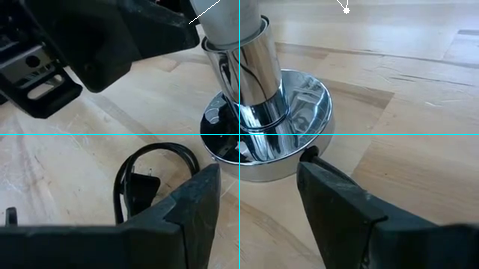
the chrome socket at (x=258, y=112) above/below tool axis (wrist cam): up: 17 mm
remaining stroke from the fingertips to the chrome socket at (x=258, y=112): 44 mm
